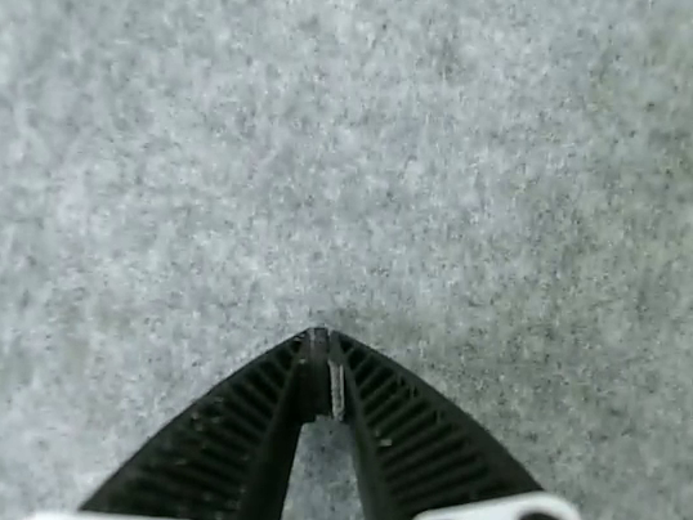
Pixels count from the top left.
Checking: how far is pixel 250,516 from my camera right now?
~3.3 inches
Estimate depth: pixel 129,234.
~5.3 inches
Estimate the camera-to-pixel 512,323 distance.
~5.2 inches
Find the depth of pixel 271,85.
~5.4 inches
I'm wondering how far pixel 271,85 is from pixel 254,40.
~0.5 inches
